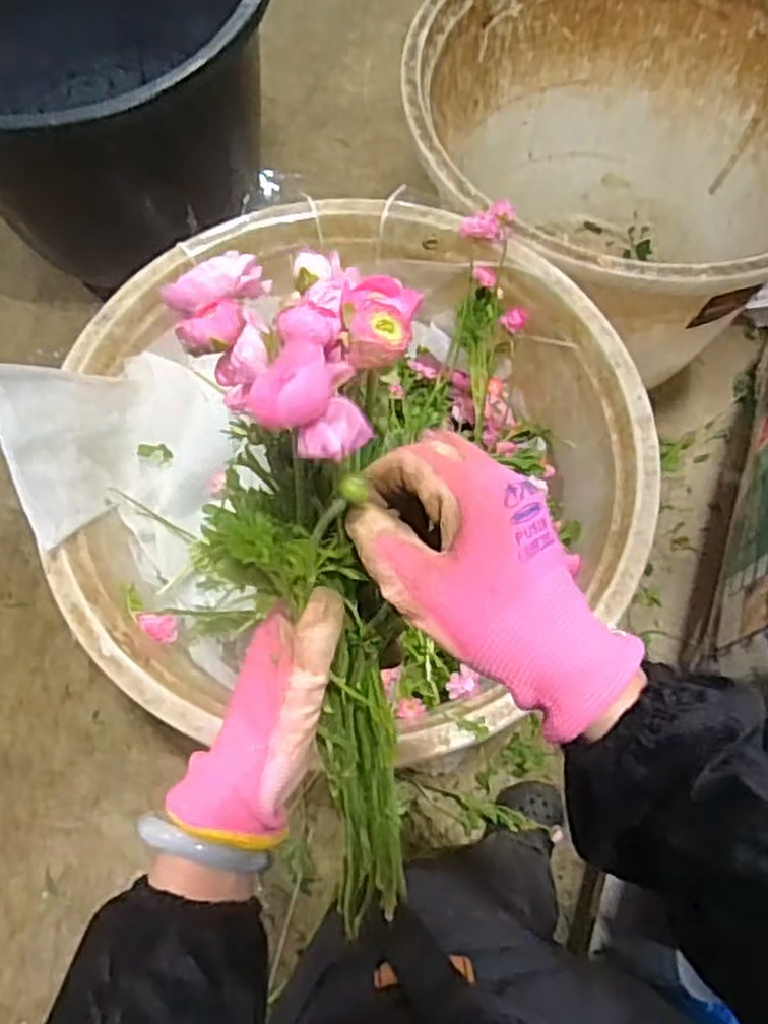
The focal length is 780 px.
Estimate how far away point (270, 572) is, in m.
0.341
